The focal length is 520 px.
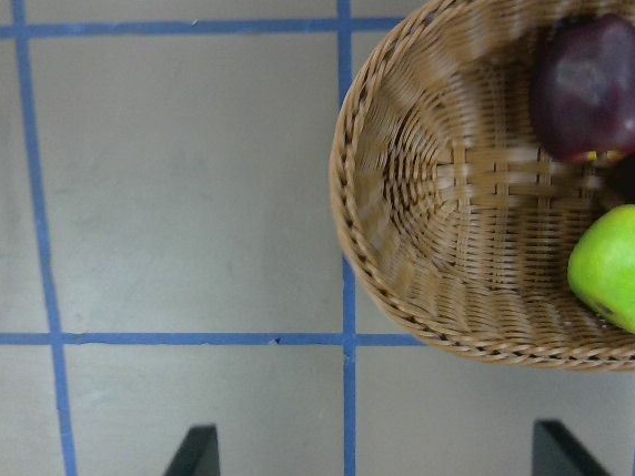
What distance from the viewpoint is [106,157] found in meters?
0.394

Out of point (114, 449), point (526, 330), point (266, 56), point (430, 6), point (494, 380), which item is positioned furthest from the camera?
point (114, 449)

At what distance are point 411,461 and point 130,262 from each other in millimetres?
277

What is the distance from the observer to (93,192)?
399mm

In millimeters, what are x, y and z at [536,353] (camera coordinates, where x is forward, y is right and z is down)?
(326, 141, 74)

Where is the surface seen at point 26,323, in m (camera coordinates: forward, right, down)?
(0.419, -0.233, 0.069)

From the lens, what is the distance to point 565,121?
0.309m

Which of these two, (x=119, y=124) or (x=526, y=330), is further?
(x=119, y=124)

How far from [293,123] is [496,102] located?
0.146m

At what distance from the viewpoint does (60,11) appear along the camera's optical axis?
1.244 feet

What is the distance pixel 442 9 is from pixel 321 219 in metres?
0.164

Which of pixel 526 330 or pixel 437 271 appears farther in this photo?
pixel 437 271

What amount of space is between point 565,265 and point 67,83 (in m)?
0.393

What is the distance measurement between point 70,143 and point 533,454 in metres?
0.376

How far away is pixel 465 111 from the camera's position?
0.367m

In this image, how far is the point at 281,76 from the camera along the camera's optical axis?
377mm

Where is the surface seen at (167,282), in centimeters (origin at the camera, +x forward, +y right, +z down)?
(40.7, -11.7, 3.5)

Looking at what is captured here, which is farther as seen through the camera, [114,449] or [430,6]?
[114,449]

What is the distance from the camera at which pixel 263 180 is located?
0.389 metres

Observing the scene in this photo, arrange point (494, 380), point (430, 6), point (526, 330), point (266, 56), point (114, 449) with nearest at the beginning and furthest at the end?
point (430, 6) → point (526, 330) → point (266, 56) → point (494, 380) → point (114, 449)

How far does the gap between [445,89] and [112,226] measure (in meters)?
0.268

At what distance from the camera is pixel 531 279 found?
38.5cm

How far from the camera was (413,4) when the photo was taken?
1.195ft
